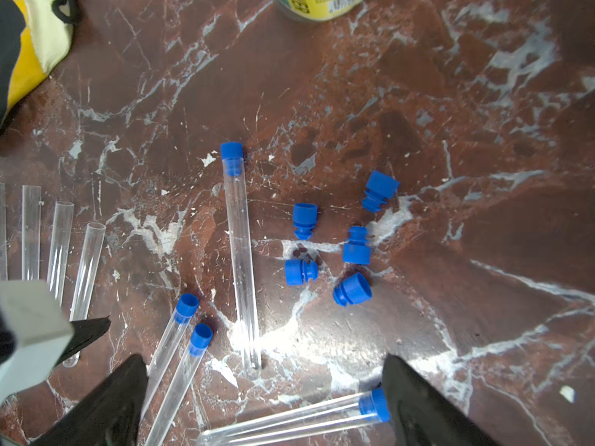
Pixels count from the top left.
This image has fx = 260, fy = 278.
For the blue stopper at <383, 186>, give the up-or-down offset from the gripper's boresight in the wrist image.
Up 39 millimeters
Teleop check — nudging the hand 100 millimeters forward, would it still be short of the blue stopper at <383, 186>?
No
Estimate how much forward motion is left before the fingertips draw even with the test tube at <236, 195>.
111 millimeters
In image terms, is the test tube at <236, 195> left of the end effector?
Yes
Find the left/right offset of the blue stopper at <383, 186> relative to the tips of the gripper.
Right 66 millimeters
